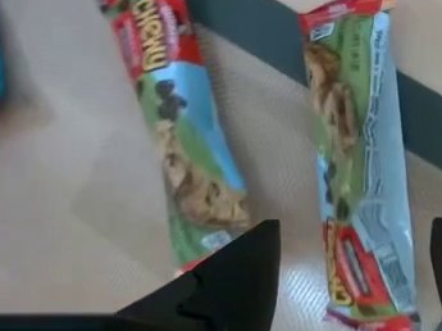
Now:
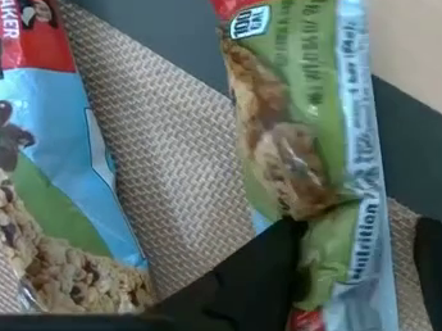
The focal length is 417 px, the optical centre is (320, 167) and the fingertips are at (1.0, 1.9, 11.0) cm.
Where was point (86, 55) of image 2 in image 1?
[208, 56]
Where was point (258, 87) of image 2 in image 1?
[325, 65]
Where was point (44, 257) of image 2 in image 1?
[191, 175]
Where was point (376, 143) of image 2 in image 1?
[396, 101]
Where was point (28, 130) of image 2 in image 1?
[184, 98]
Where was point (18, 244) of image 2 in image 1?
[177, 166]
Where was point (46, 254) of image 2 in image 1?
[192, 174]
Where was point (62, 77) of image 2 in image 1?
[200, 68]
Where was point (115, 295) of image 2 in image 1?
[231, 203]
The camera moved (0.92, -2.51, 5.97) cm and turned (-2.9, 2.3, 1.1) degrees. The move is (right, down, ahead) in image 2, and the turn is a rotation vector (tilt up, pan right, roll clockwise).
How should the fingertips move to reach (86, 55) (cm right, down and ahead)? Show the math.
Match in image 1: (208, 56)
Lens distortion: small
Corrected for the turn = (208, 56) rotated by (2.9, -2.3, -1.1) degrees = (186, 34)
Disparity in x = 186 - 86 = 100 px
Pixels from centre = 186 - 320 = -134 px
Depth = (focal length * move right - pixels from centre * move ahead) / disparity = (417 * 0.92 - (-134) * 5.97) / 100 = (383.64 - (-799.98)) / 100 = 1183.62 / 100 = 11.8 cm
Right of the camera = (x - centre x) * depth / focal length = (86 - 320) * 11.8 / 417 = -6.6 cm
Down from the camera = (y - centre y) * depth / focal length = (55 - 167) * 11.8 / 417 = -3.2 cm
From the fingertips = (right, down, depth) - fingertips = (-6.6, -3.2, 11.8) - (1.0, 1.9, 11.0) = (-7.6, -5.1, 0.8) cm
Would the fingertips close on that exact spot? no
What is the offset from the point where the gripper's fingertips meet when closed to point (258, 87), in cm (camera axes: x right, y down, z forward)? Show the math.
Match in image 1: (325, 65)
Lens distortion: small
Corrected for the turn = (325, 65) rotated by (2.9, -2.3, -1.1) degrees = (306, 42)
Disparity in x = 306 - 258 = 48 px
Pixels from centre = 306 - 320 = -14 px
Depth = (focal length * move right - pixels from centre * move ahead) / disparity = (417 * 0.92 - (-14) * 5.97) / 48 = (383.64 - (-83.58)) / 48 = 467.22 / 48 = 9.7 cm
Right of the camera = (x - centre x) * depth / focal length = (258 - 320) * 9.7 / 417 = -1.4 cm
Down from the camera = (y - centre y) * depth / focal length = (87 - 167) * 9.7 / 417 = -1.9 cm
From the fingertips = (right, down, depth) - fingertips = (-1.4, -1.9, 9.7) - (1.0, 1.9, 11.0) = (-2.4, -3.8, -1.3) cm
Would the fingertips close on that exact spot? no
